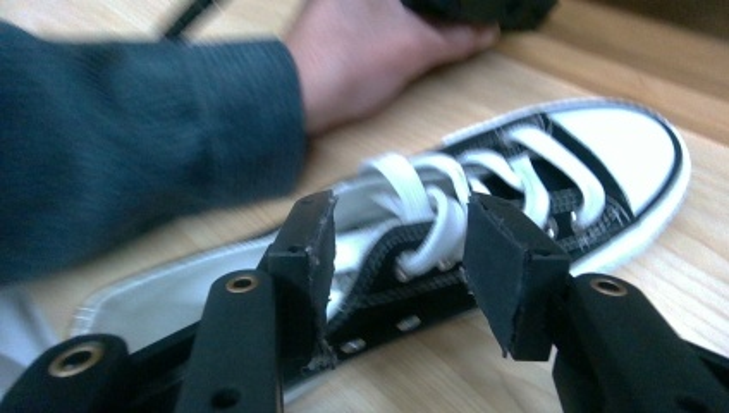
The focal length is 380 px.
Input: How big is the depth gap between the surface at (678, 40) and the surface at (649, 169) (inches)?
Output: 3.6
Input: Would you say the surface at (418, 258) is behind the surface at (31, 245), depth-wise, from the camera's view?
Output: no
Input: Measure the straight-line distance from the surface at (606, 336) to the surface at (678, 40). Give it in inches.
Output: 11.2
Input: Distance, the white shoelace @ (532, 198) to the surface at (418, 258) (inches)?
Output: 2.1
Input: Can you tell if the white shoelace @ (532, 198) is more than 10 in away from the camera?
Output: no
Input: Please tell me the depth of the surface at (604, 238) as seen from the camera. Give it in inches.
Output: 5.8
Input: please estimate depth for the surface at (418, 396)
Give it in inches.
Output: 6.3
